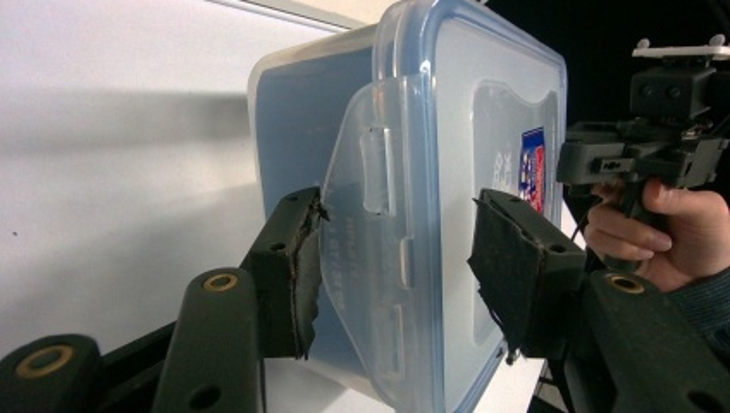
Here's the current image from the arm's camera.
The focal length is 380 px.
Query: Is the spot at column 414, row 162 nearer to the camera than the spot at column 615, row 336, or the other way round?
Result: The spot at column 615, row 336.
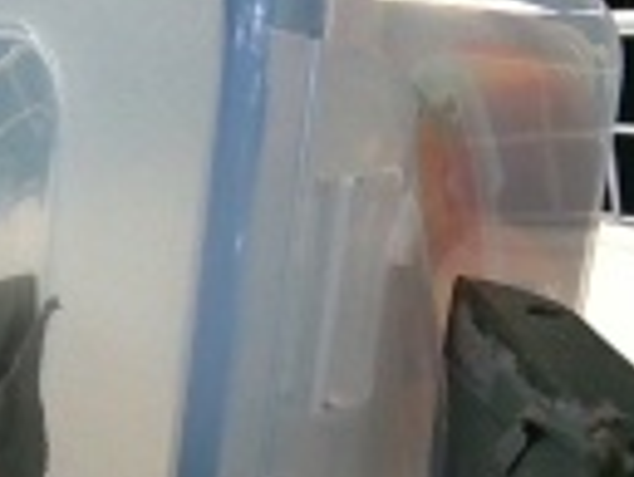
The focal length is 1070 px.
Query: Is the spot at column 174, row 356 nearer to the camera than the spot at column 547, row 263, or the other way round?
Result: The spot at column 174, row 356.
